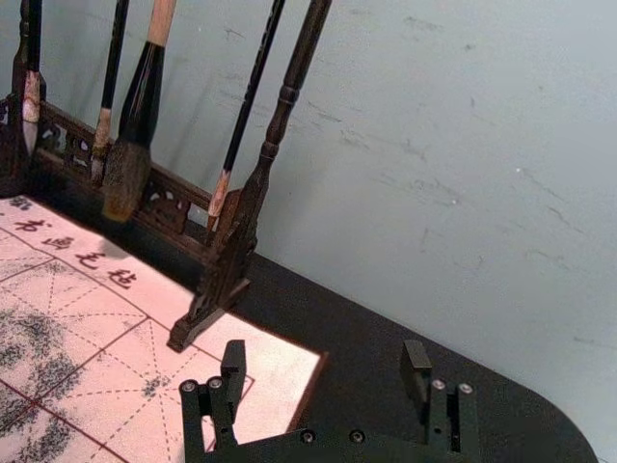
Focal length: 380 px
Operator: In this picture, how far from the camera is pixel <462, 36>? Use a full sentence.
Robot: From the viewpoint of this photo, pixel <462, 36> is 330 mm away.
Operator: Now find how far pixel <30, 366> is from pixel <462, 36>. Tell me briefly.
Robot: Pixel <462, 36> and pixel <30, 366> are 414 mm apart.
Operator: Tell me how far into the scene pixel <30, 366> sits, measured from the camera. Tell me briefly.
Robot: The image puts pixel <30, 366> at a depth of 238 mm.
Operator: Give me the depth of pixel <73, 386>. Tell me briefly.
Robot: Looking through the camera, pixel <73, 386> is about 235 mm away.
